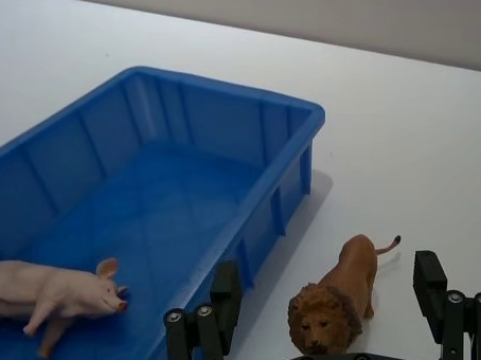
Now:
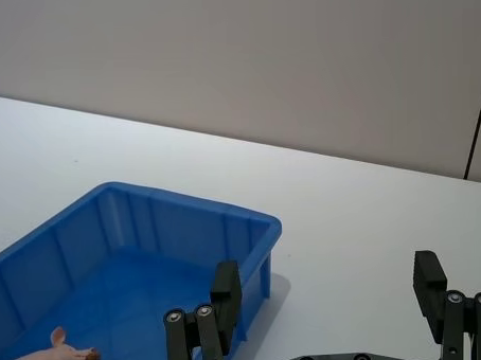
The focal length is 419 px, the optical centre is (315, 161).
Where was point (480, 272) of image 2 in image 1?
out of view
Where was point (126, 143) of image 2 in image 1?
[159, 38]
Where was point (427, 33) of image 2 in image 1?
out of view
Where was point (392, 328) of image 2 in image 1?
[444, 231]
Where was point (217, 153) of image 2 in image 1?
[255, 48]
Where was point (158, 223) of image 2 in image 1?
[190, 113]
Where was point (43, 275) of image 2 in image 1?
[73, 161]
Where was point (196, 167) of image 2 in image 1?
[232, 63]
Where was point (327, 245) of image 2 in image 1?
[374, 144]
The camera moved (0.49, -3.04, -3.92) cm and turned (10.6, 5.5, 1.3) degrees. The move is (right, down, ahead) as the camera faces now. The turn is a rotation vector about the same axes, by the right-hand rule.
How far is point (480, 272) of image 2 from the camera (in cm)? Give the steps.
In image 1: out of view, so can't triangulate
Estimated depth ≈ 39.7 cm
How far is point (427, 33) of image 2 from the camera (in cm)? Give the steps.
In image 1: out of view, so can't triangulate
Estimated depth ≈ 48.0 cm
